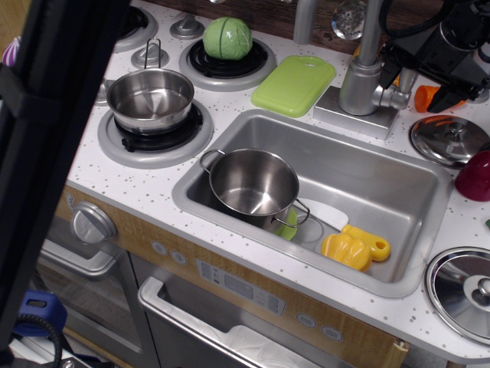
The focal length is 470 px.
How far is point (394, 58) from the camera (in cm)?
44.5
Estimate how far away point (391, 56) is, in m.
0.45
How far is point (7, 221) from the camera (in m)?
0.16
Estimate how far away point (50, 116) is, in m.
0.15
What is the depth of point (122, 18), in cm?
14.4
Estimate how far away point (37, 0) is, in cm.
13.9
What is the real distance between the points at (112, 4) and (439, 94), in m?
0.42
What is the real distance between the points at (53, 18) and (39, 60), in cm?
1.3
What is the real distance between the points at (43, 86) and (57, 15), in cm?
2.1
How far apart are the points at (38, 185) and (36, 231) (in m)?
0.02
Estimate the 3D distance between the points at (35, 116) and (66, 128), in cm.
1.1
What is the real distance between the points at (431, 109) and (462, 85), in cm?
4.9
